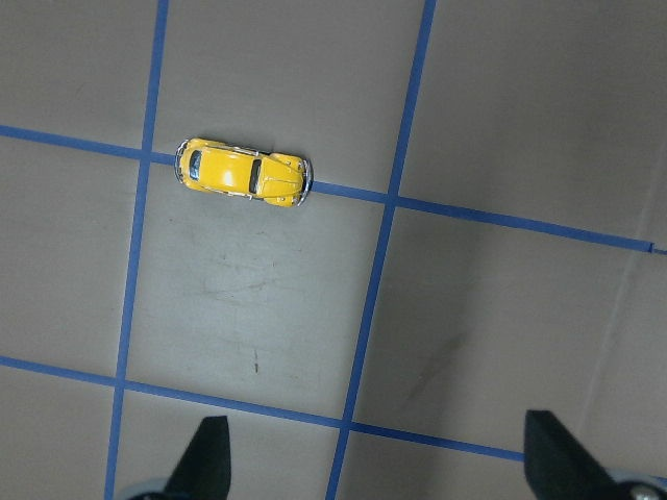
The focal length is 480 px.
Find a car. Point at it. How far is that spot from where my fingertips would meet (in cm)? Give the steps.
Where the fingertips would meet: at (373, 424), depth ≈ 16.0 cm
Car: at (210, 166), depth ≈ 42.5 cm
Ahead = object depth - fingertip depth = 42.5 - 16.0 = 26.5 cm
Right of the fingertips ≈ -12.5 cm
Down from the fingertips ≈ -13.2 cm
Total distance = sqrt(ahead^2 + right^2 + down^2) = sqrt(26.5^2 + (-12.5)^2 + (-13.2)^2) = 32.1 cm
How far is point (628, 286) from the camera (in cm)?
47.2
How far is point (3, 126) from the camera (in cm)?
46.4
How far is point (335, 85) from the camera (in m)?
0.449
